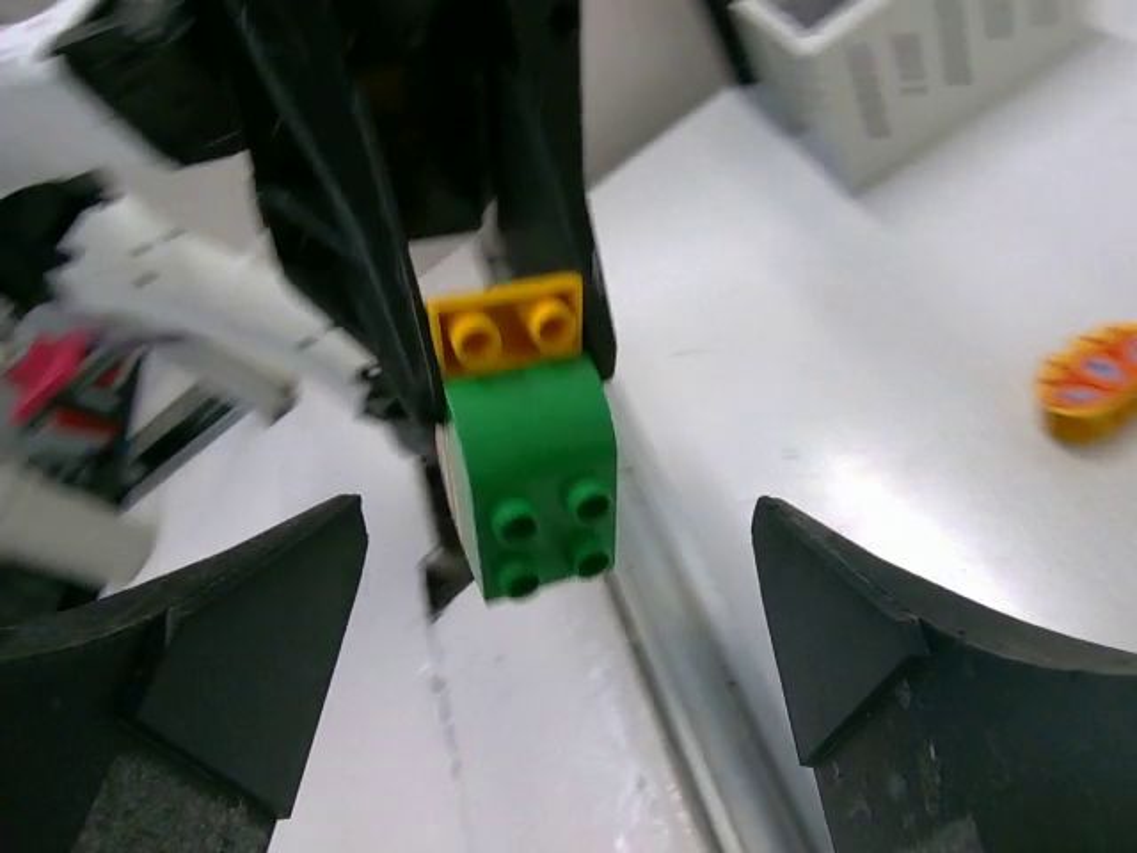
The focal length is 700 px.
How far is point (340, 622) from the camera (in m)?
0.133
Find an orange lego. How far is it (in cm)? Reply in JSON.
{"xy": [1088, 382], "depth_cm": 35.1}
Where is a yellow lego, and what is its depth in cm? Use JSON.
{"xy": [519, 324], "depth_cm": 14.4}
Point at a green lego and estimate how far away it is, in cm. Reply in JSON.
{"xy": [526, 443], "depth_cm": 13.8}
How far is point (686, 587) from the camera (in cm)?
44.9
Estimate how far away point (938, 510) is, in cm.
38.8
